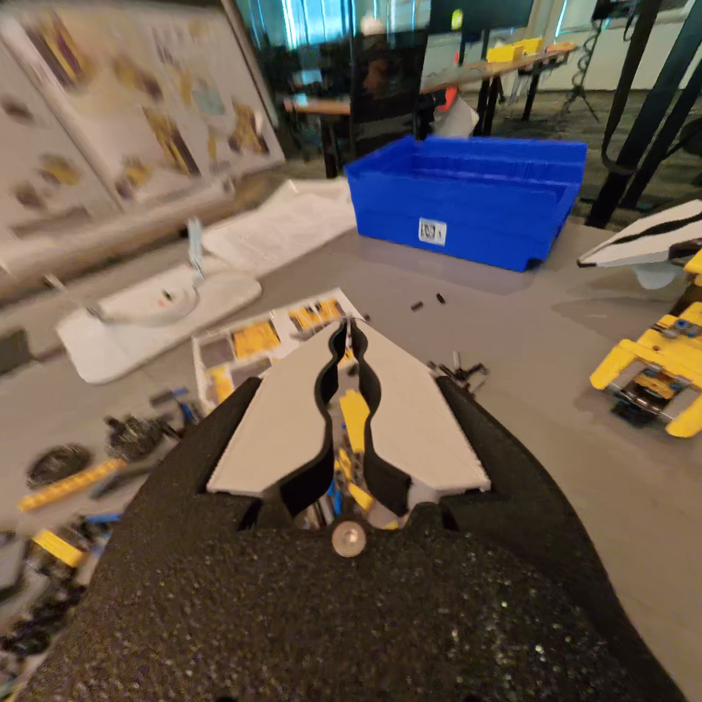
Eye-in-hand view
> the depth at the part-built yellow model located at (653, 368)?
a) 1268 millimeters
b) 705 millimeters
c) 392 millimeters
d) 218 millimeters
d) 218 millimeters
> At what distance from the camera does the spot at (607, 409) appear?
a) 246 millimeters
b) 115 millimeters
a) 246 millimeters
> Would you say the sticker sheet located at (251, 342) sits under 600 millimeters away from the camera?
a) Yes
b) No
a) Yes
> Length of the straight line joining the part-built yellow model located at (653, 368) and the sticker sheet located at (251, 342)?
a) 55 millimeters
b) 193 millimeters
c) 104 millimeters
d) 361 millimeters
d) 361 millimeters
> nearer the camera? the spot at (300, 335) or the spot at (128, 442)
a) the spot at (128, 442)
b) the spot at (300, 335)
a) the spot at (128, 442)
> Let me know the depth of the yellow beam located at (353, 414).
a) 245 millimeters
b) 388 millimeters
a) 245 millimeters
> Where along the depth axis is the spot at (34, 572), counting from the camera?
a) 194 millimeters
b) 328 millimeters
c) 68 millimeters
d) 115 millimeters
a) 194 millimeters
